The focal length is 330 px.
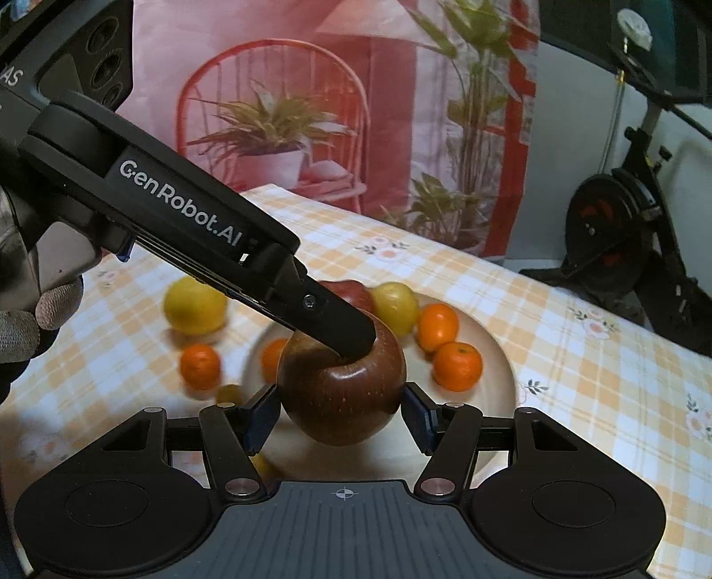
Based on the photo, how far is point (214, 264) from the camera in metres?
0.073

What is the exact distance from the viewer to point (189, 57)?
45.0 cm

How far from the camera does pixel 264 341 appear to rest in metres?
0.253

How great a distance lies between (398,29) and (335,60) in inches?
6.43

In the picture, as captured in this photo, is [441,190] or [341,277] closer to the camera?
[341,277]

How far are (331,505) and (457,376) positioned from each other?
191mm

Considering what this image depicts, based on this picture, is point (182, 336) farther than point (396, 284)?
Yes

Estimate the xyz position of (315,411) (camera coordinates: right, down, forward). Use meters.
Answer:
(-0.009, 0.038, 0.120)

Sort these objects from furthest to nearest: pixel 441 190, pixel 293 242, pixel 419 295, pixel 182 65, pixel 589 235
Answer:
pixel 589 235 → pixel 441 190 → pixel 182 65 → pixel 419 295 → pixel 293 242

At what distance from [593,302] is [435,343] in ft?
4.132

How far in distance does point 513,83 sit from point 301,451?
94.3cm

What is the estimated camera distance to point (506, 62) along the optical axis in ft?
1.934

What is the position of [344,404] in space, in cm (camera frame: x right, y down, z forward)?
(0.1, 3.4, 11.8)

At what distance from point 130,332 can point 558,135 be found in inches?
60.51

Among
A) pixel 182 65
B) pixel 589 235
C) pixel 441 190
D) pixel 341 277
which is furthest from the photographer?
pixel 589 235

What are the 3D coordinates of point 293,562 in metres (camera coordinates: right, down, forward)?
(-0.007, 0.038, 0.039)

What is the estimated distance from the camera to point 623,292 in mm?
872

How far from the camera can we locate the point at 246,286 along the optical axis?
78mm

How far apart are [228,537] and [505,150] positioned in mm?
971

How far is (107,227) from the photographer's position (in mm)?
92

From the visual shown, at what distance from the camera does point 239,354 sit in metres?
0.275

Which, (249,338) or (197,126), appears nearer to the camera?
(249,338)

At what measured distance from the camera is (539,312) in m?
0.314
